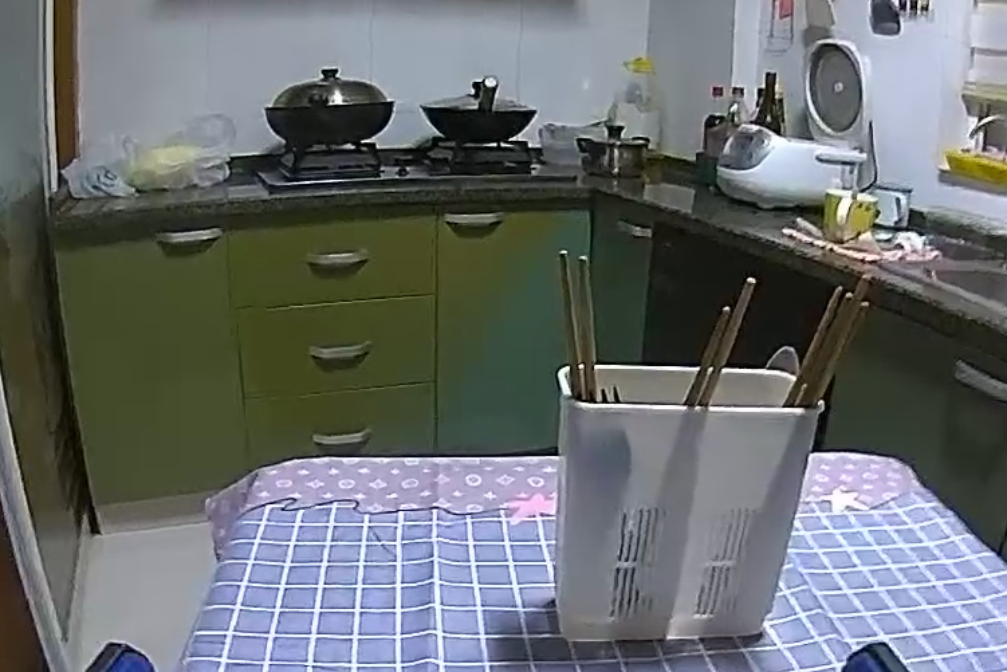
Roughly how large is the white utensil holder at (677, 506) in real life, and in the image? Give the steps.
True span: about 16.5 cm
Edges: (686, 637), (688, 367)
Span in the image = sqrt((688 - 686)^2 + (637 - 367)^2) = 270 px
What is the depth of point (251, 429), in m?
1.926
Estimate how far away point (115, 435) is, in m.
1.807
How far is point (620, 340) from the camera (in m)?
1.959
